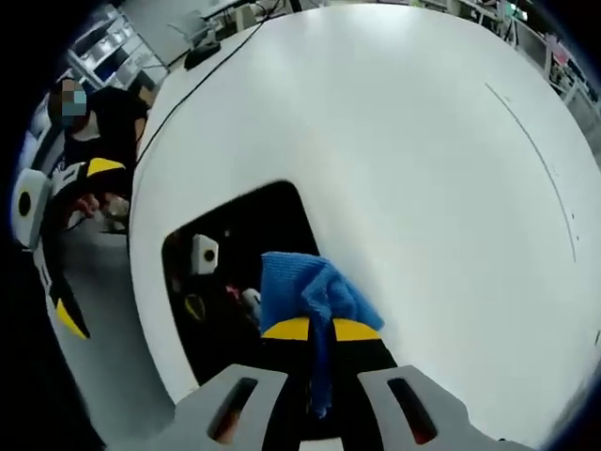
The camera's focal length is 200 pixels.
The real-world distance between the spot at <402, 317> and the spot at <268, 173> is approximately 0.159 m.
The direct distance between the spot at <385, 122> and the spot at <385, 301> works out to 0.156 m.
The range from the camera to the spot at <385, 122> is 0.159 m.
The camera is separated from the spot at <268, 173> by 0.166 m.
The distance between the lens and the spot at <385, 301> is 0.129 m.
From the lens, the spot at <268, 318> is about 0.123 m away.
